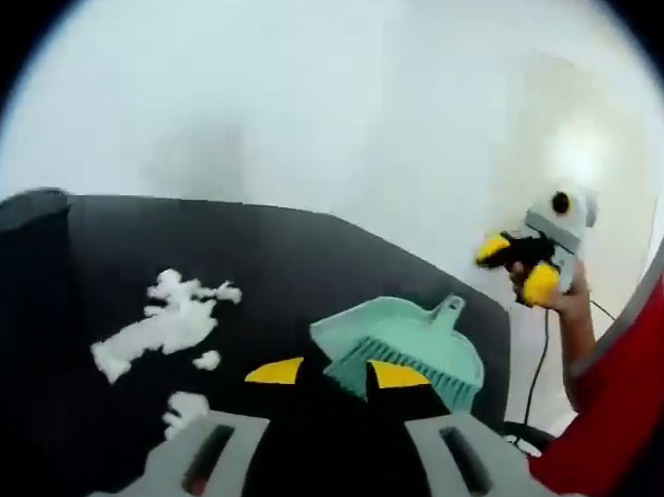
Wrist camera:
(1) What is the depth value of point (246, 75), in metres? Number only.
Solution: 0.45
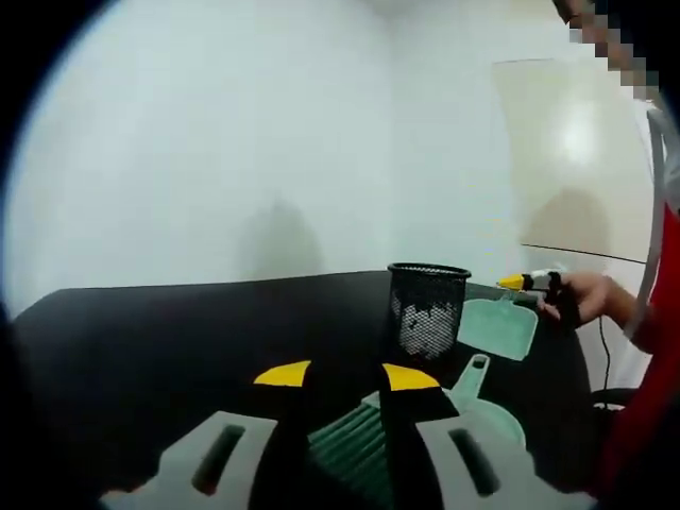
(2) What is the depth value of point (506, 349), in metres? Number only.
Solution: 0.21
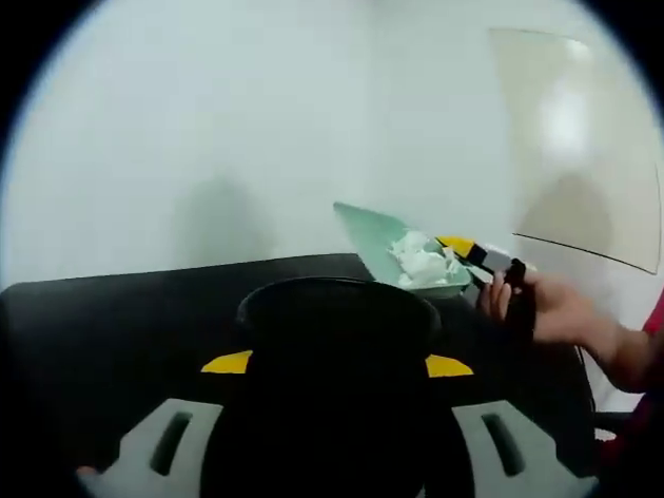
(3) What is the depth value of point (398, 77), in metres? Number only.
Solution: 0.63
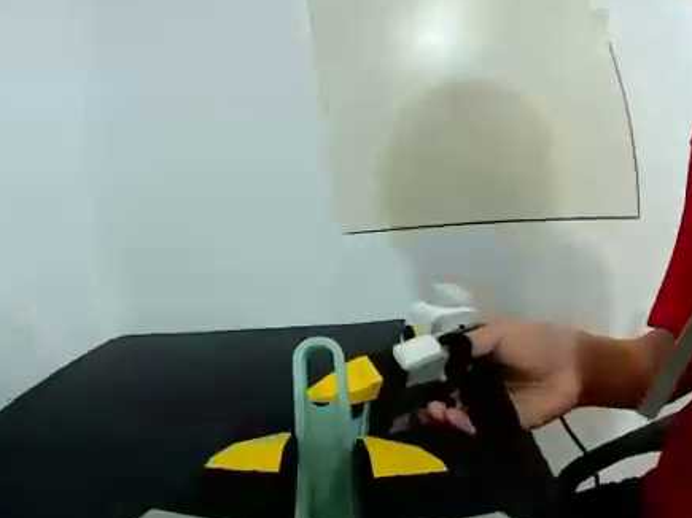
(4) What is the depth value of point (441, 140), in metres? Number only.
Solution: 0.50
